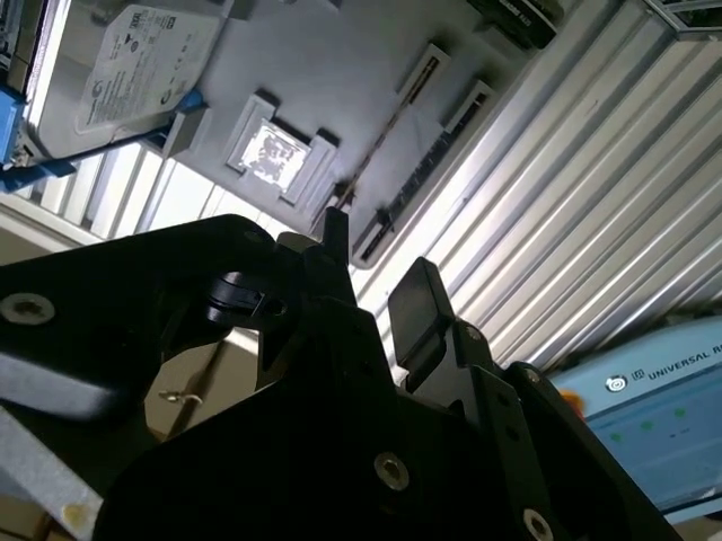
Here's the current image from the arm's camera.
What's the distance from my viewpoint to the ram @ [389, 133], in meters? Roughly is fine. About 0.30 m
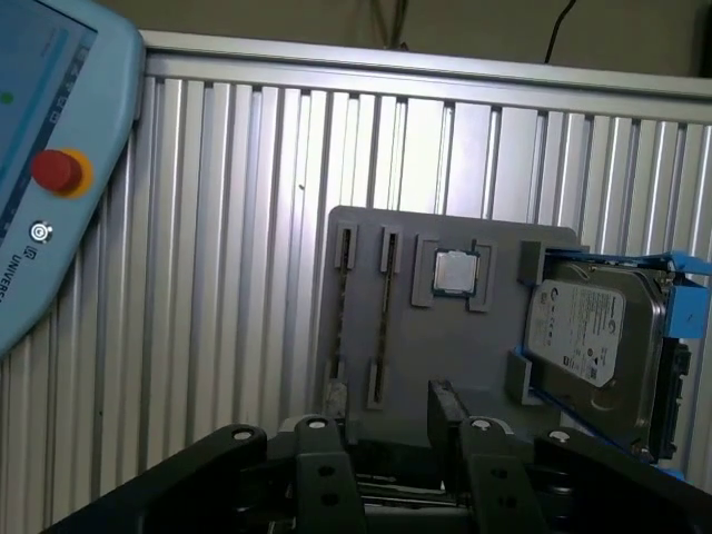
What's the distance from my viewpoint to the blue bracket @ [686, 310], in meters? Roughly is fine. About 0.21 m
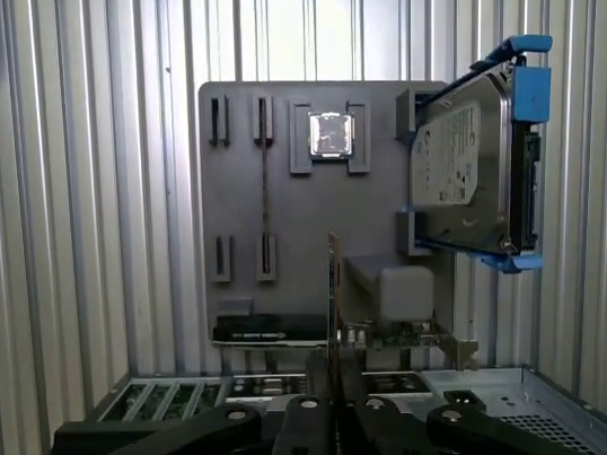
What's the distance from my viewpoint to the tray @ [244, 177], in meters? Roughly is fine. About 0.36 m
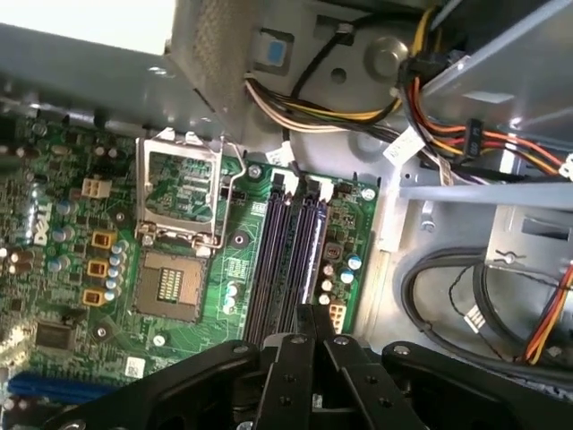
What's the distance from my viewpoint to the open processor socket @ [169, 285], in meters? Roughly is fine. About 0.22 m
